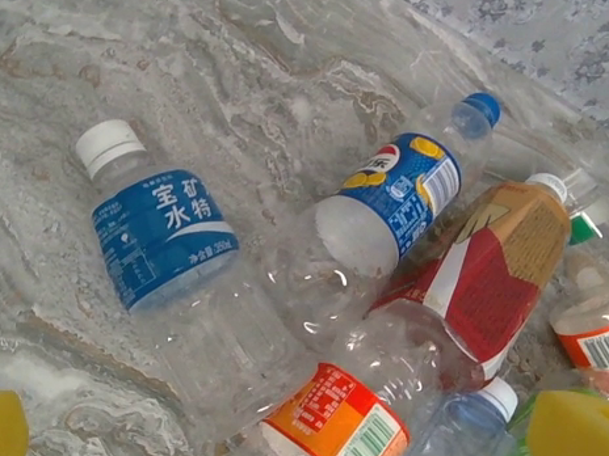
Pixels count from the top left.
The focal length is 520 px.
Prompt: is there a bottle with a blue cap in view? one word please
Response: yes

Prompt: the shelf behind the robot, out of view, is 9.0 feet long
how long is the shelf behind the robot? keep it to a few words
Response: 9.0 feet

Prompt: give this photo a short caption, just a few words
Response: plastic bottles on a marbled surface

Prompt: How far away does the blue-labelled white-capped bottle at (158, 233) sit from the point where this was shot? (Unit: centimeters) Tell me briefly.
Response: It's about 22.3 cm away.

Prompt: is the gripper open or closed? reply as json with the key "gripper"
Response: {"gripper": "open"}

